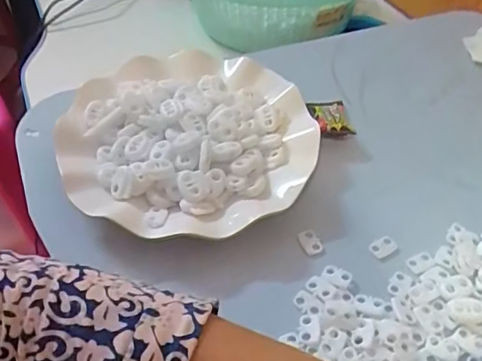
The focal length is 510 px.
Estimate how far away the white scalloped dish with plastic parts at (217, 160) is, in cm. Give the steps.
Opposite edges: (52, 137), (321, 137)
Physical size: about 20.1 cm
Size in pixels = 321 - 52 = 269 px
Depth = focal length * physical size / size in pixels = 510 * 20.1 / 269 = 38.1 cm
